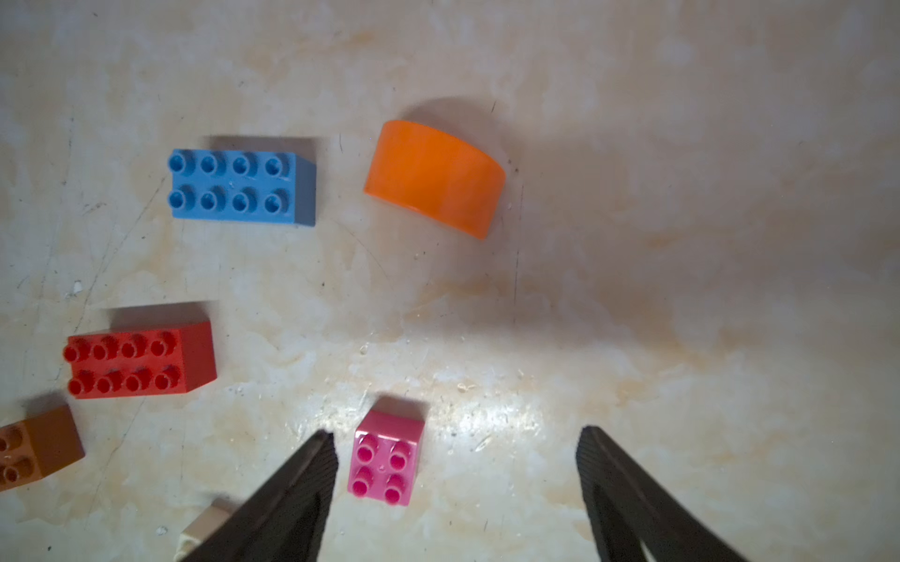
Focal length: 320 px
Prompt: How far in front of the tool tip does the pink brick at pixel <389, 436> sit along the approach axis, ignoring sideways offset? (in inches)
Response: 1.8 in along the approach axis.

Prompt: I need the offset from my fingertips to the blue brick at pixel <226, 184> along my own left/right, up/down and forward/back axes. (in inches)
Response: Looks like 4.6 in to the left, 2.2 in up and 3.9 in forward.

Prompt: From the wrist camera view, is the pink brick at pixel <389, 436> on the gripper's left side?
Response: yes

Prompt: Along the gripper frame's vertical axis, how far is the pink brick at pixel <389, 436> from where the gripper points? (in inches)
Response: For the arm to point straight at the pink brick at pixel <389, 436>, its up/down shift in the gripper's own frame is 2.0 in down.

